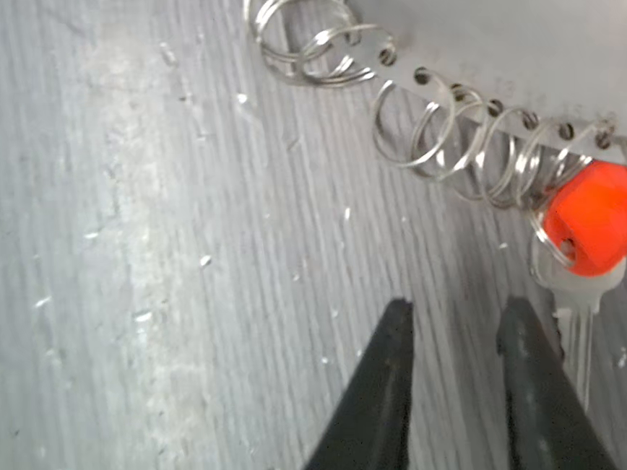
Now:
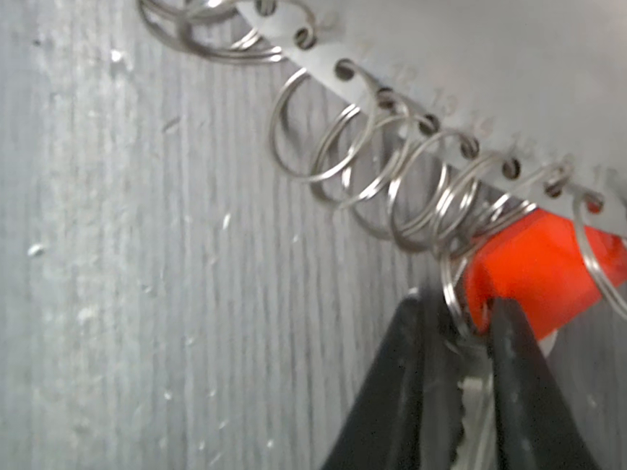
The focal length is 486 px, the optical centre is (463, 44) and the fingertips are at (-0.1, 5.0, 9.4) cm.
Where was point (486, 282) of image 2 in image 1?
[560, 228]
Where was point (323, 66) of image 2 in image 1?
[405, 75]
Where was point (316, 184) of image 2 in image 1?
[416, 168]
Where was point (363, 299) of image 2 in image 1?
[464, 258]
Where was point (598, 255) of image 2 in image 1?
out of view
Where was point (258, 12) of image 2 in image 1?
[348, 43]
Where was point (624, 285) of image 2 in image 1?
out of view
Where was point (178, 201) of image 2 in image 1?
[308, 203]
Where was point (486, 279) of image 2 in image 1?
[560, 225]
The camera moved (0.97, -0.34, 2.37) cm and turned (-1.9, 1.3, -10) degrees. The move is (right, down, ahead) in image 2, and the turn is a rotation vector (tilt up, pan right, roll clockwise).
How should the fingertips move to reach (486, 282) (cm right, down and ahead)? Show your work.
Match in image 1: (560, 228)
Lens distortion: small
Without the rotation = (560, 228) rotated by (1.9, -1.3, 10) degrees = (516, 222)
Shift in y = 222 - 282 = -60 px
Pixels from centre = 222 - 44 = 178 px
Depth = (focal length * move down - pixels from centre * move ahead) / shift = (486 * (-0.34) - 178 * 2.37) / (-60) = (-165.24 - 421.86) / (-60) = -587.1 / (-60) = 9.8 cm
Right of the camera ≈ 0.5 cm
Down from the camera ≈ 4.5 cm
Offset = (right, down, depth) - fingertips = (0.5, 4.5, 9.8) - (-0.1, 5.0, 9.4) = (0.6, -0.5, 0.4) cm
Between the fingers? maybe
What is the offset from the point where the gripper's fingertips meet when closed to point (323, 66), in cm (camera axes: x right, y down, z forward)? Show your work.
Match in image 1: (405, 75)
Lens distortion: small
Without the rotation = (405, 75) rotated by (1.9, -1.3, 10) degrees = (391, 47)
Shift in x = 391 - 323 = 68 px
Pixels from centre = 391 - 463 = -72 px
Depth = (focal length * move right - pixels from centre * move ahead) / shift = (486 * 0.97 - (-72) * 2.37) / 68 = (471.42 - (-170.64)) / 68 = 642.06 / 68 = 9.4 cm
Right of the camera = (x - centre x) * depth / focal length = (323 - 463) * 9.4 / 486 = -2.7 cm
Down from the camera = (y - centre y) * depth / focal length = (66 - 44) * 9.4 / 486 = 0.4 cm
Offset = (right, down, depth) - fingertips = (-2.7, 0.4, 9.4) - (-0.1, 5.0, 9.4) = (-2.6, -4.6, 0.0) cm
Between the fingers? no
